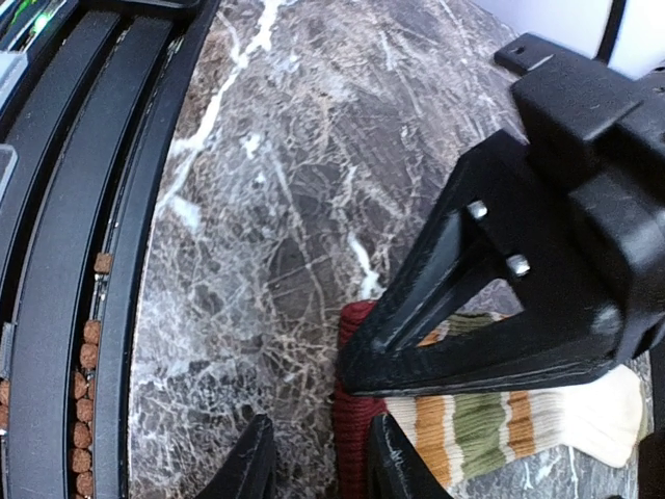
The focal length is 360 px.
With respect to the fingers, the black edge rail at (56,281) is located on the left.
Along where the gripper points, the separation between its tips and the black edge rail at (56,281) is 0.6 in.
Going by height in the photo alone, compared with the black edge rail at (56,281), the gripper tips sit lower.
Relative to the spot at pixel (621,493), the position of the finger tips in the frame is higher.
